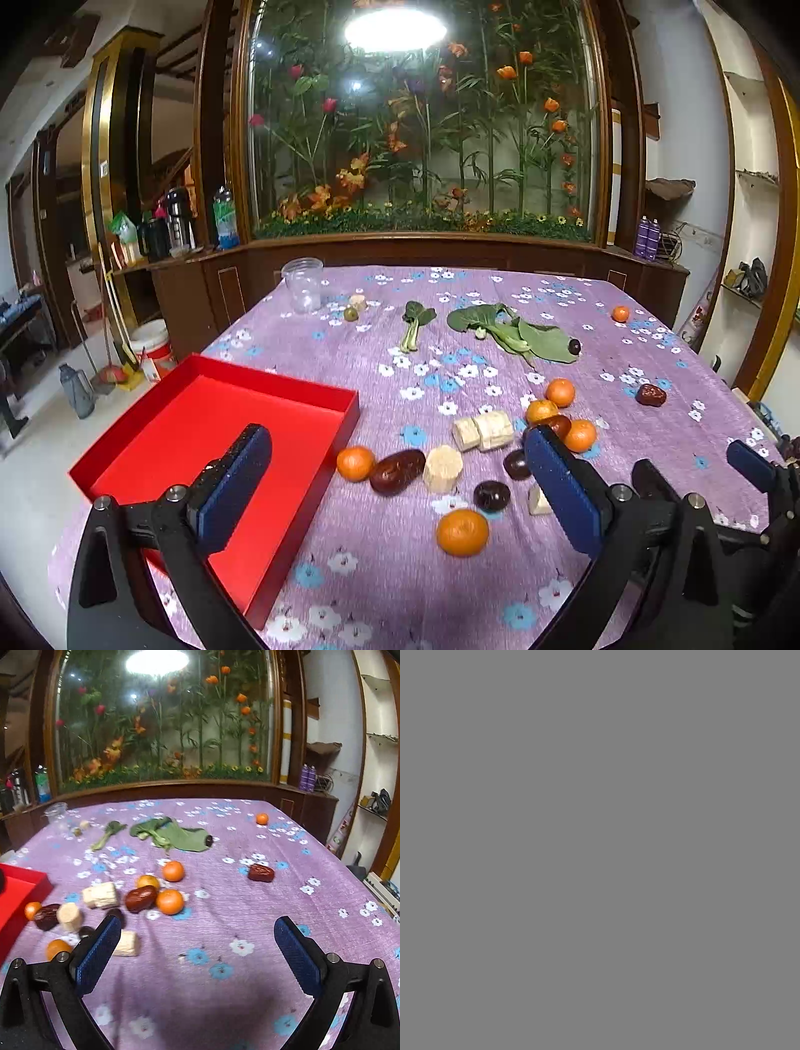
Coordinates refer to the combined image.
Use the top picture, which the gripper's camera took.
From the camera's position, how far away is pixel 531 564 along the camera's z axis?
158 mm

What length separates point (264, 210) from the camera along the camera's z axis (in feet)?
4.452

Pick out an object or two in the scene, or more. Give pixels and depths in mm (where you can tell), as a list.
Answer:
- empty red tray (200, 440): 253 mm
- lone orange (621, 314): 486 mm
- clear plastic jar (302, 285)
- small green fruit (350, 314): 501 mm

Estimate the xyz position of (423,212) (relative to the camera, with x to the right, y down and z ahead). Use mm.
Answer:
(112, -582, 1350)

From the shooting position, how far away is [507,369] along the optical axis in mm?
375

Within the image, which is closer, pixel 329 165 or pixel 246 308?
pixel 329 165

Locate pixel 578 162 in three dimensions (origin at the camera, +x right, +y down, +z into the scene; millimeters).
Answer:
(900, -873, 1169)

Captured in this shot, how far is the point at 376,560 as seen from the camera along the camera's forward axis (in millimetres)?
174

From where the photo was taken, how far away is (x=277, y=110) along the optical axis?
109.6cm

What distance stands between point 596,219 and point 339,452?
161.0 cm

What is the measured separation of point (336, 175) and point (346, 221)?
22.9cm

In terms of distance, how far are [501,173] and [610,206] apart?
2.244ft

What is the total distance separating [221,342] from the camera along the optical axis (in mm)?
435

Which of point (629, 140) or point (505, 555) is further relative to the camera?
point (629, 140)

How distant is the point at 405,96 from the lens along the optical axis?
1060 mm

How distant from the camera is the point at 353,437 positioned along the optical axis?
286mm

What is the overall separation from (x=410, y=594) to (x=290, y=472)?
14.7 centimetres

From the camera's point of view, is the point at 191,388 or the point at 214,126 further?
the point at 214,126
